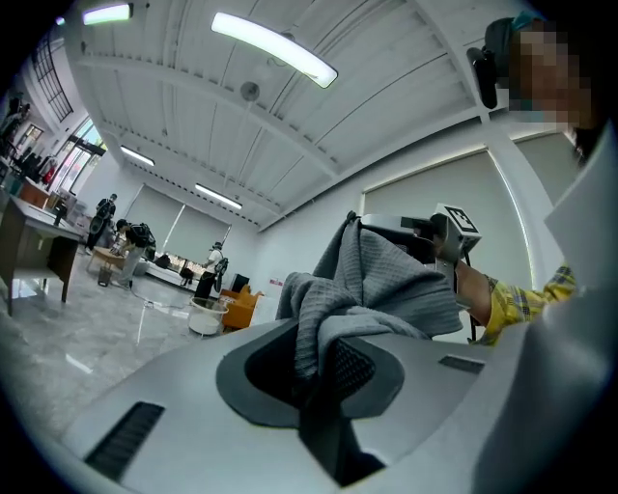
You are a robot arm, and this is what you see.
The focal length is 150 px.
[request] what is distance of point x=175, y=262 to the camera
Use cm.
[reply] Somewhere near 372.7 cm.
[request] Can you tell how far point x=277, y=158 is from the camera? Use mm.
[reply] 2155 mm or so.
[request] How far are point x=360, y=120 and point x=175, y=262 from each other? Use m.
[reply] My estimate is 5.675 m.
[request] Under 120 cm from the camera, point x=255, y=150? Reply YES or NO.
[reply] NO.
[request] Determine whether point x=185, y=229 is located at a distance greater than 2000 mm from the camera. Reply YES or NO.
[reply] YES.
